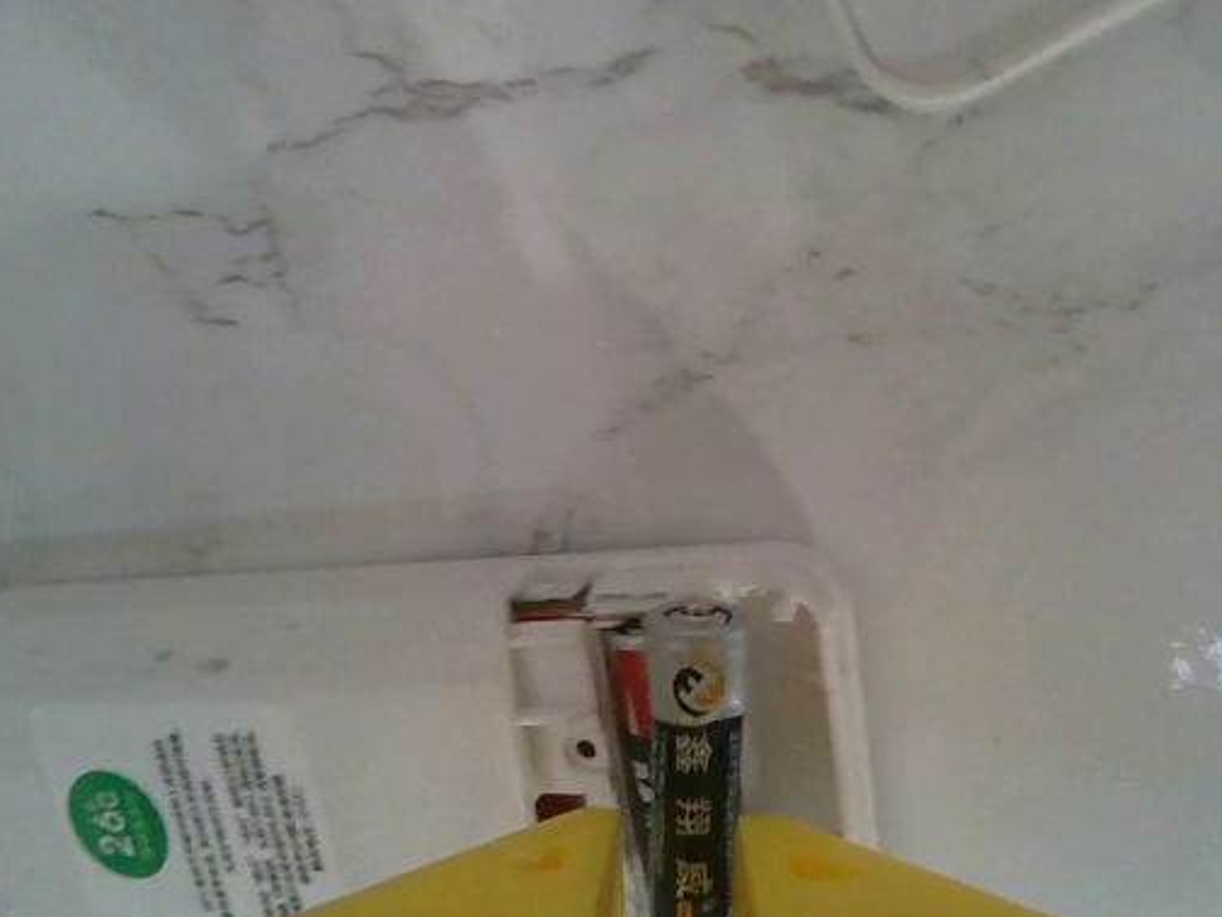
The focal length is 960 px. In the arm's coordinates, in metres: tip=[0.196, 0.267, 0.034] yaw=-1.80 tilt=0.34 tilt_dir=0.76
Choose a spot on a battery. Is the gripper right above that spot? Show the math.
Battery: pixel (692, 777)
Spot straight below the gripper: (693, 834)
Gap right in the image ≈ 0.000 m
Gap up in the image ≈ 0.006 m
Image right, in the arm's axes = (cos(yaw), sin(yaw)) = (cos(-1.80), sin(-1.80)) = (-0.227, -0.974)
Image up, in the arm's axes = (-sin(yaw), cos(yaw)) = (0.974, -0.227)
Move = gap right × image right + gap up × image up = 0.000 × (-0.227, -0.974) + 0.006 × (0.974, -0.227) = (0.006, -0.001) m
New position = tip + move = (0.196, 0.267) + (0.006, -0.001) = (0.202, 0.266) m
Length of the move = √(0.006² + (-0.001)²) = 0.006 m
Lined up (within 0.02 m)? 0.006 < 0.02, so yes
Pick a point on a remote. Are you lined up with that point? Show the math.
Remote: pixel (263, 716)
Spot straight below the gripper: (693, 834)
Gap right in the image ≈ -0.052 m
Gap up in the image ≈ 0.006 m
Image right, in the arm's axes = (cos(yaw), sin(yaw)) = (cos(-1.80), sin(-1.80)) = (-0.227, -0.974)
Image up, in the arm's axes = (-sin(yaw), cos(yaw)) = (0.974, -0.227)
Move = gap right × image right + gap up × image up = -0.052 × (-0.227, -0.974) + 0.006 × (0.974, -0.227) = (0.018, 0.049) m
New position = tip + move = (0.196, 0.267) + (0.018, 0.049) = (0.214, 0.316) m
Length of the move = √(0.018² + 0.049²) = 0.052 m
Lined up (within 0.02 m)? 0.052 ≥ 0.02, so no
